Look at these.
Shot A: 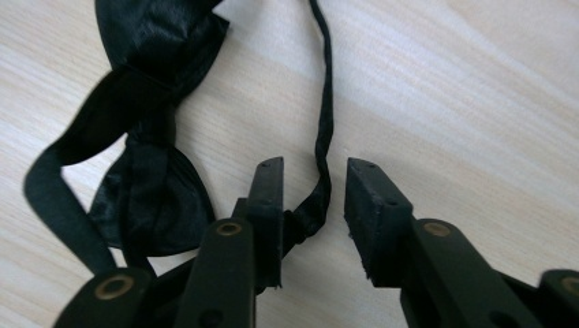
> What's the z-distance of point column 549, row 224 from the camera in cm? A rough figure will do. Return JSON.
{"result_cm": 12}
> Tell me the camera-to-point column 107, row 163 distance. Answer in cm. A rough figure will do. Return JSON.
{"result_cm": 12}
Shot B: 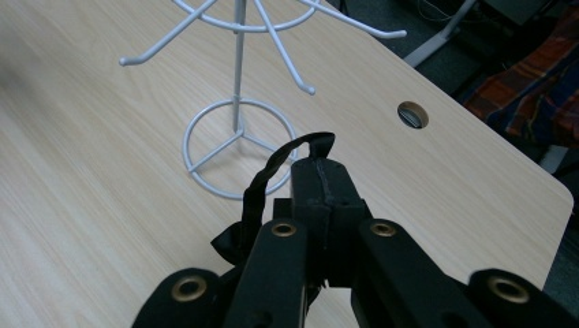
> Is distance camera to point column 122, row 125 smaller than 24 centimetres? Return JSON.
{"result": false}
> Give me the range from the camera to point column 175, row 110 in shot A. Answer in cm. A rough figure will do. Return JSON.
{"result_cm": 12}
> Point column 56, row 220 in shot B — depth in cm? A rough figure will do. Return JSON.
{"result_cm": 29}
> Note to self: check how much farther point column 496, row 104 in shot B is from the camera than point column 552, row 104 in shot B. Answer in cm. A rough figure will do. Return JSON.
{"result_cm": 17}
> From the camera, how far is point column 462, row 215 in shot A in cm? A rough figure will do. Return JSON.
{"result_cm": 12}
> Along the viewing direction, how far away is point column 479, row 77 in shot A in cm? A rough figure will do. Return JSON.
{"result_cm": 12}
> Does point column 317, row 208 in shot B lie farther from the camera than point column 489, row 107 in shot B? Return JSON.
{"result": false}
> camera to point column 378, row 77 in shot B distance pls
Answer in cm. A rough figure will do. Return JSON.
{"result_cm": 46}
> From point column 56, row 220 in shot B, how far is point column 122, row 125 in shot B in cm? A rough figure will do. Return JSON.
{"result_cm": 12}
